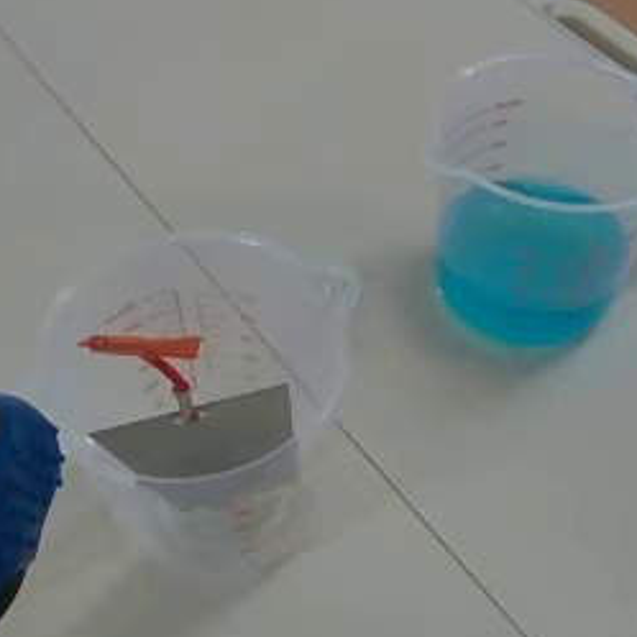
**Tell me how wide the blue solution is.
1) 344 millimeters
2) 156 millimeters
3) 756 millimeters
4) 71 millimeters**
4)

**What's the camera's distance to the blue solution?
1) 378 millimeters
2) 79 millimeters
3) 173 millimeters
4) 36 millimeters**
1)

